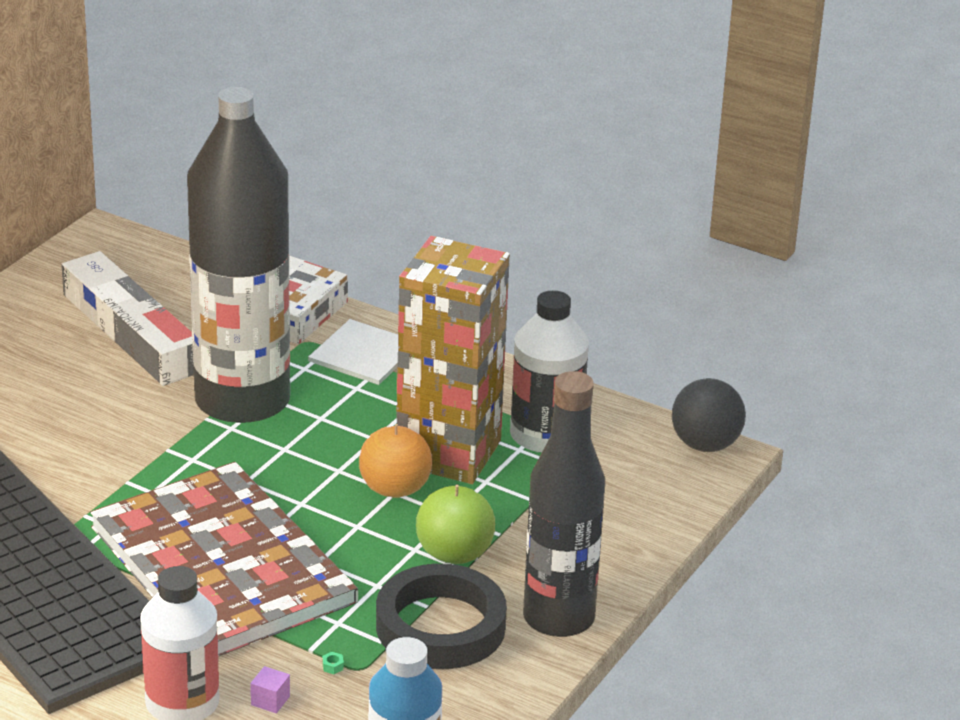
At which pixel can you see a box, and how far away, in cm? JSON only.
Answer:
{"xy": [453, 353], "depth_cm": 218.0}

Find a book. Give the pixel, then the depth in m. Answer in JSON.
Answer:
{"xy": [227, 553], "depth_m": 2.128}

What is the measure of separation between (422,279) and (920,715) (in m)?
1.42

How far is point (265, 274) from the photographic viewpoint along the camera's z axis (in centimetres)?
223.7

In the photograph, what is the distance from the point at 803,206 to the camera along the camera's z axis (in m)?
4.40

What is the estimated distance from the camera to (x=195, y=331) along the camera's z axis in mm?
2288

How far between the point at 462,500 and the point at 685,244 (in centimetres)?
220.9

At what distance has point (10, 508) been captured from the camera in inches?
85.57

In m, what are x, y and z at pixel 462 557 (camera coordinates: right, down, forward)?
(-0.015, 0.165, 2.128)

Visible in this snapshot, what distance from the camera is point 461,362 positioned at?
218.2cm

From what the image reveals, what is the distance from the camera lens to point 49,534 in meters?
2.15

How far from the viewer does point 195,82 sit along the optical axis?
15.450 feet

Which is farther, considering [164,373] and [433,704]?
[164,373]

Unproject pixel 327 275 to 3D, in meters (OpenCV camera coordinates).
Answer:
(-0.148, -0.082, 2.474)

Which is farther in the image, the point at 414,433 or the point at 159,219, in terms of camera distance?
the point at 159,219

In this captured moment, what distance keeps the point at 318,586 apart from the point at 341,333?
15.69 inches

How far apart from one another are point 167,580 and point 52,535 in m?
0.24

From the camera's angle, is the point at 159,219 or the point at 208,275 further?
the point at 159,219

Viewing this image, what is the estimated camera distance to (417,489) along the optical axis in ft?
7.27
